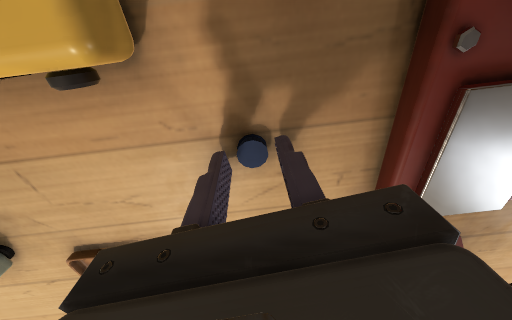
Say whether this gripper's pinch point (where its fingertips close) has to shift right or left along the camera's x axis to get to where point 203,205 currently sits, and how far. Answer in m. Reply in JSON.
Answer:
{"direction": "left", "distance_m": 0.024}

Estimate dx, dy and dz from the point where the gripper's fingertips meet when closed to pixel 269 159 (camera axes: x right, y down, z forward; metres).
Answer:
(0.015, 0.004, 0.015)

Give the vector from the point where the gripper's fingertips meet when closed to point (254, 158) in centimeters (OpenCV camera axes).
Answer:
(0.2, 0.3, 0.0)

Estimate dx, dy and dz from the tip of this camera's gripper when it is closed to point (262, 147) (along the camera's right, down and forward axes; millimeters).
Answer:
(8, -5, -5)

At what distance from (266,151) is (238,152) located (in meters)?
0.022

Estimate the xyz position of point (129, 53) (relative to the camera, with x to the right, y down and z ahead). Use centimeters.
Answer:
(-7.1, -6.0, 10.9)

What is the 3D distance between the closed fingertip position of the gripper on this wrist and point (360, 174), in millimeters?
106

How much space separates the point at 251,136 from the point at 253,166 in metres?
0.024

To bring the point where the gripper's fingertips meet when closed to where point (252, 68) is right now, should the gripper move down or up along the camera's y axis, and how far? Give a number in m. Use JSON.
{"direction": "up", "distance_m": 0.057}

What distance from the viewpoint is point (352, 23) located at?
0.120 m

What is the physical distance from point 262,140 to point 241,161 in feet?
0.079

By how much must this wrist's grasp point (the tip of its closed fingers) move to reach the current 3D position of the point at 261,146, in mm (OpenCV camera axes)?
(7, -6, -5)

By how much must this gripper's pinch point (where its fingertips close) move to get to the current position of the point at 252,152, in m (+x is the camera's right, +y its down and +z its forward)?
(0.000, -0.001, -0.003)

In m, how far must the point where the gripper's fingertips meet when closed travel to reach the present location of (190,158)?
0.054

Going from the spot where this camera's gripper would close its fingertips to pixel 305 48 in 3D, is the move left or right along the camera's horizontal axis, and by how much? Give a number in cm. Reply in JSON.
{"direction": "right", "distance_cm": 3.5}

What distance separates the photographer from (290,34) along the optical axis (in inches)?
4.77

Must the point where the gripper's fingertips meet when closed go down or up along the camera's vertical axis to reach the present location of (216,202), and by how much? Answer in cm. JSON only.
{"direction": "down", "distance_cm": 2.7}

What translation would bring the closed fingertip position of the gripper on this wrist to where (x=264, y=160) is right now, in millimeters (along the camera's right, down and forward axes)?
(10, 5, 1)

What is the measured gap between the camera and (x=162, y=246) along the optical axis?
66mm

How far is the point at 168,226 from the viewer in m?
0.205
